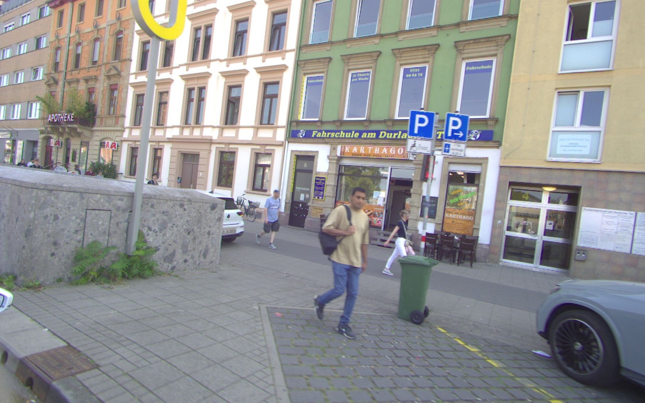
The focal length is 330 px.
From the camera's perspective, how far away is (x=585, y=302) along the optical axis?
3.54 meters

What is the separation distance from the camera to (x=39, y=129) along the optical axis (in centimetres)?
2887

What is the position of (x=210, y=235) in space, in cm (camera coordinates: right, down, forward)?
(-215, 46, 629)

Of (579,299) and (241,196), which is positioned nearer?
(579,299)

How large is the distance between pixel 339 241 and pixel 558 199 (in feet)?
47.0

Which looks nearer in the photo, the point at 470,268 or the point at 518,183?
the point at 470,268

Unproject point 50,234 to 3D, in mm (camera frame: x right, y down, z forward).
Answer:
(-3381, 284, 4093)

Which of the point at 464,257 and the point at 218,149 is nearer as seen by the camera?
the point at 464,257

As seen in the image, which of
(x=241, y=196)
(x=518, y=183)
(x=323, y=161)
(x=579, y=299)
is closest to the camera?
(x=579, y=299)

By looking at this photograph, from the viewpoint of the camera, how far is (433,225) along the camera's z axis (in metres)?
12.4

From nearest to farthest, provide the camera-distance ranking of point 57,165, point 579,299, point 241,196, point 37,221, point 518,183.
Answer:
point 579,299
point 37,221
point 518,183
point 241,196
point 57,165

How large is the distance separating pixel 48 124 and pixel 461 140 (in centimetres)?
3260

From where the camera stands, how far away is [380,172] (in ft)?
60.4

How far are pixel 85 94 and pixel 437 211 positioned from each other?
2777 centimetres

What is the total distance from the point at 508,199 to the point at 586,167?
2.59 metres

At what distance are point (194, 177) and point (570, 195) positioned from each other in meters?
18.6

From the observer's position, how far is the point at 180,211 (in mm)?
5660

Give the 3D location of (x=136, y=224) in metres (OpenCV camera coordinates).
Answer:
(-2.76, 0.19, 4.88)

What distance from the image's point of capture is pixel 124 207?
4844 mm

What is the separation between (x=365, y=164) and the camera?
14.2 m

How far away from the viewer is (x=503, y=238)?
40.5 feet

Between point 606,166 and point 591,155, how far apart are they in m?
0.56

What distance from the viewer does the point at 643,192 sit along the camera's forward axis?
376 inches
